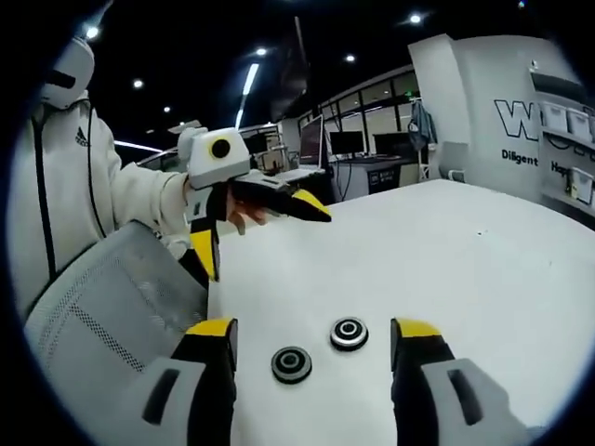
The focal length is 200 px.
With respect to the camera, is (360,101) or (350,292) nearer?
(350,292)

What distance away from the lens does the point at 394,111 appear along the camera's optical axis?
2.992 m

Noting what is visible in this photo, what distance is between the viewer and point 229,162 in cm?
20.8

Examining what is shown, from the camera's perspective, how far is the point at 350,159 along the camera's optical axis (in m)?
2.467

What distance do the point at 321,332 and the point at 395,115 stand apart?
13.012ft

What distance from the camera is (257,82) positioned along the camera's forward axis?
2945 mm

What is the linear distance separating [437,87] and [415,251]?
243.8cm

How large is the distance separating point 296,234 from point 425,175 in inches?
90.21

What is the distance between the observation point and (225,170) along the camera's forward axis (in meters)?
0.211

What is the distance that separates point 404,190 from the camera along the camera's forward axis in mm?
762

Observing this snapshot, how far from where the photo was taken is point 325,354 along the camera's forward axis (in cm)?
18.6

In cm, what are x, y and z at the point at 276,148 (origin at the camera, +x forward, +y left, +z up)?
(399.3, 64.5, 173.5)

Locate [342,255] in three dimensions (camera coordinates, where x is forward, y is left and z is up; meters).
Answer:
(0.382, -0.071, -0.053)

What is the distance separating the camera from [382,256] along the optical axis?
34.9cm

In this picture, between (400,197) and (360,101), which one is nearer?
(400,197)

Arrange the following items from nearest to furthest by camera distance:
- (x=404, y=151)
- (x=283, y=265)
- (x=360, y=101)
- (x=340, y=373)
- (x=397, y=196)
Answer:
(x=340, y=373) < (x=283, y=265) < (x=397, y=196) < (x=404, y=151) < (x=360, y=101)

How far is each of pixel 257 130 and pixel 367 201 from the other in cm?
541.4

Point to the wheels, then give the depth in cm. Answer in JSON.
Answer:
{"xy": [290, 365], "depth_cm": 16.0}
